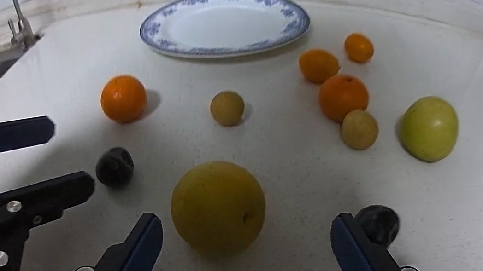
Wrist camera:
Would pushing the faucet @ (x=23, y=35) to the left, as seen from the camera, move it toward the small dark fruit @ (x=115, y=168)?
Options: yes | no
no
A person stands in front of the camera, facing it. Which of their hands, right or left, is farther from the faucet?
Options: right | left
left
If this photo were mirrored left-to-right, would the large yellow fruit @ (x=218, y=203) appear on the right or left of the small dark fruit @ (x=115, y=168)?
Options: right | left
left
